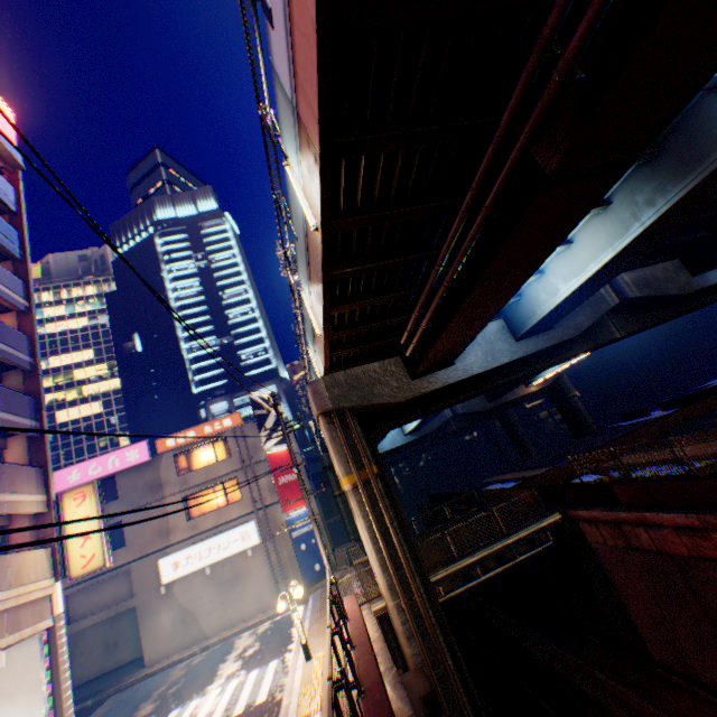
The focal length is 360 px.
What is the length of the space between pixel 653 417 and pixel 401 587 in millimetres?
32497

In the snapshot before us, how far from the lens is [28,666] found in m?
12.5

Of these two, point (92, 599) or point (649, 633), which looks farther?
point (92, 599)

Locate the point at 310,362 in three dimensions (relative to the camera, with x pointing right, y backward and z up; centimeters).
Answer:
(-256, -1931, -21)

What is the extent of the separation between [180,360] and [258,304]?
15210 millimetres

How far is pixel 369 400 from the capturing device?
15125 mm

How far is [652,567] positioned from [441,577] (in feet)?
25.2

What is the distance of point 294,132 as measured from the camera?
6.57 meters

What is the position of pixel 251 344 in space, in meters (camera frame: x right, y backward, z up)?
(-17.44, -58.44, 2.28)

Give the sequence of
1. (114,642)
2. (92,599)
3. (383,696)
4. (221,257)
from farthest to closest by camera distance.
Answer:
(221,257)
(114,642)
(92,599)
(383,696)

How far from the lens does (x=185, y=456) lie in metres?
25.6

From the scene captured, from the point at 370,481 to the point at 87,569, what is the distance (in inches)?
445

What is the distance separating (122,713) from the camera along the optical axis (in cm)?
1536

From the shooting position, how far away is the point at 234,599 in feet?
73.0

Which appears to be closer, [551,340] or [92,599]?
[551,340]

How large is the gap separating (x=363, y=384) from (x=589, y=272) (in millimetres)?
9141

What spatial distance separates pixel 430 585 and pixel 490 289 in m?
11.7

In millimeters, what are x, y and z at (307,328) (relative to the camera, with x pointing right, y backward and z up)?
(-2204, -15500, 1284)

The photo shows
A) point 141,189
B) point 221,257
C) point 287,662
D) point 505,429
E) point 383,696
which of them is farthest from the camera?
point 141,189

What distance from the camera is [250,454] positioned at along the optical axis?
2517 cm

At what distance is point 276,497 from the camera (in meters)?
24.8

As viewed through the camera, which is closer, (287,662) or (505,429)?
(287,662)

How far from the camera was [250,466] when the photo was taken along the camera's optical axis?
2519 cm
